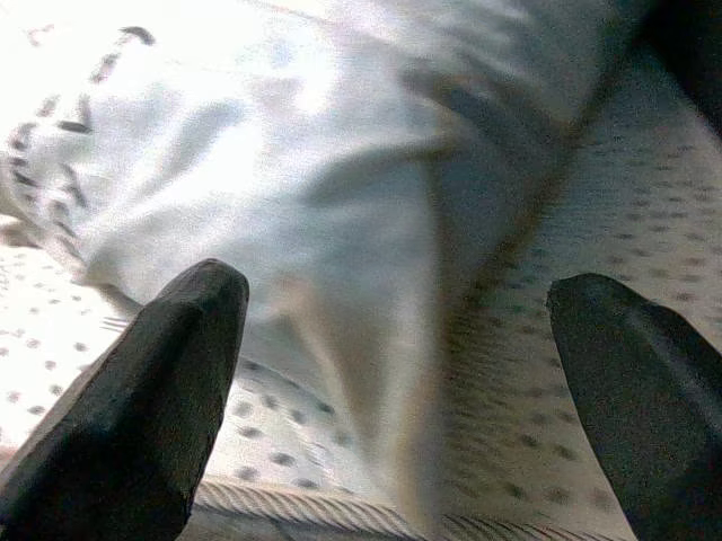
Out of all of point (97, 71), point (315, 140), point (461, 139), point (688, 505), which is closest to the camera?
point (688, 505)

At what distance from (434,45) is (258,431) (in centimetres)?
18.3

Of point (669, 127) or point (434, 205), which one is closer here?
point (434, 205)

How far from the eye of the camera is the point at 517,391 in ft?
0.718

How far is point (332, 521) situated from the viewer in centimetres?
19.2

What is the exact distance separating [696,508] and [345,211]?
0.093m

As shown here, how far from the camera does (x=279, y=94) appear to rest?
136mm

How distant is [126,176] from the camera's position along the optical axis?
172mm

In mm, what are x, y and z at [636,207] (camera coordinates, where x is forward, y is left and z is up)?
(294, -175, 39)

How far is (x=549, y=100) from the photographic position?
0.676ft

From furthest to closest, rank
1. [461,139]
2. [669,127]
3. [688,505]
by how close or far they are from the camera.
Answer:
[669,127], [461,139], [688,505]

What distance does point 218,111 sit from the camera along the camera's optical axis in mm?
143

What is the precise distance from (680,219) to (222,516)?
303mm

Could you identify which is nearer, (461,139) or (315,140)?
(315,140)

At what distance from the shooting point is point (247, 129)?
0.135 meters

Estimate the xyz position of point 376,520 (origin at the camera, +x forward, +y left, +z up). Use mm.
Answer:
(190, -6, -103)

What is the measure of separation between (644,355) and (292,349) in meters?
0.097

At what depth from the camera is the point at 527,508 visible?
0.183m

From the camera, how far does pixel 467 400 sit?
8.59 inches

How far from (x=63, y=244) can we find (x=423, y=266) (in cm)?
17.5

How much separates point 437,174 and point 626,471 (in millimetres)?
91

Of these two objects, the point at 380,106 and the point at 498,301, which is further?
the point at 498,301

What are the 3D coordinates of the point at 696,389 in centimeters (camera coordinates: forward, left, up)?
(6.2, -4.5, -1.6)
